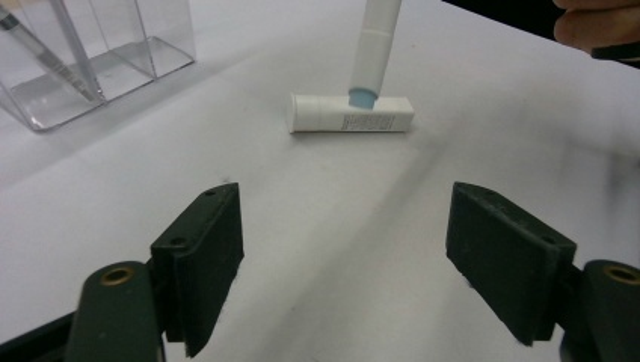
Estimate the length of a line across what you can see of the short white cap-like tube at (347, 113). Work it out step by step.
True size ≈ 9.0 cm
Endpoints: (287, 113), (414, 113)
Size in the image = 414 - 287 = 127 px
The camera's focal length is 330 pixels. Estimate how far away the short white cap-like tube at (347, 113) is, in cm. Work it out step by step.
Depth = focal length · true size / size in the image = 330 · 9.0 / 127 = 23.4 cm
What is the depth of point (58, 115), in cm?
20.1
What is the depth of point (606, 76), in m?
0.363
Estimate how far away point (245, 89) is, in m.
0.258
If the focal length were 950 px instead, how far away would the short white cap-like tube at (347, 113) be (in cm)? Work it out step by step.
Depth = focal length · true size / size in the image = 950 · 9.0 / 127 = 67.3 cm
